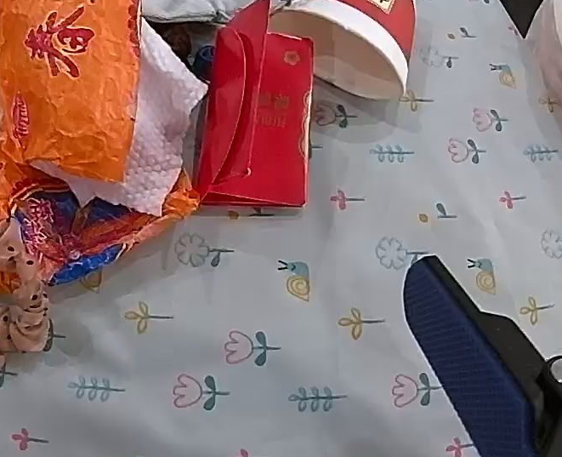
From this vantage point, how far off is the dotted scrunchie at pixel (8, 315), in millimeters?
208 mm

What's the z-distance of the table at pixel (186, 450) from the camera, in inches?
8 in

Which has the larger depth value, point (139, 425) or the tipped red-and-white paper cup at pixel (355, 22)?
the tipped red-and-white paper cup at pixel (355, 22)

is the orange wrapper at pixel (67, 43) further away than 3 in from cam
yes

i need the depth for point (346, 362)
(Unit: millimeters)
233 mm

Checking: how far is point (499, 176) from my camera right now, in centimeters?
28 cm

